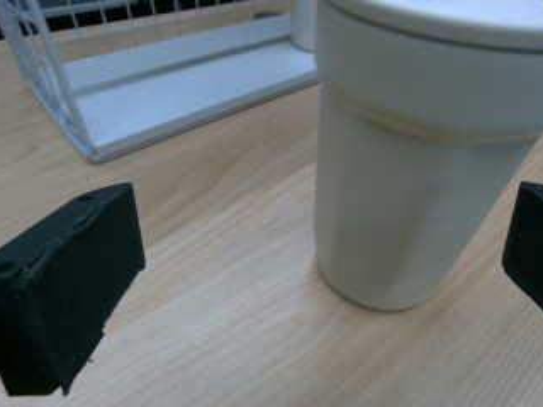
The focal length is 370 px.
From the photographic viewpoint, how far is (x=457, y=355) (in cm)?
16.8

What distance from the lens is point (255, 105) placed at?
337 mm

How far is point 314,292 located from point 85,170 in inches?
7.18

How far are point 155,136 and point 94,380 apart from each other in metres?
0.176

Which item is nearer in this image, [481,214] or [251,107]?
[481,214]

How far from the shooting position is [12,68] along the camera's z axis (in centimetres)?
38.0

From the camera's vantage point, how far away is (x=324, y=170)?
15.2cm

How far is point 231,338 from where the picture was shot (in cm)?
17.6

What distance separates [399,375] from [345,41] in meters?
0.142

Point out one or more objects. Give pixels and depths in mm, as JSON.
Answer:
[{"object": "white cup", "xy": [430, 153], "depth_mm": 110}]

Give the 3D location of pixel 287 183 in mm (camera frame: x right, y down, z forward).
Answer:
(12, -14, 259)

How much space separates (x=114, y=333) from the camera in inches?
7.03

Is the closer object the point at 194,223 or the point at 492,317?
the point at 492,317

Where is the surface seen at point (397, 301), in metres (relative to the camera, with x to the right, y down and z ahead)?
(0.062, 0.048, 0.177)

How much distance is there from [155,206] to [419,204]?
0.557 feet

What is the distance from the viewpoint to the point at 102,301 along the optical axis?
72 mm

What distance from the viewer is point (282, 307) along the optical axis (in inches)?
7.39

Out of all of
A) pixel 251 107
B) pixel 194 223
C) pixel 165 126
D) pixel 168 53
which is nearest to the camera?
pixel 194 223
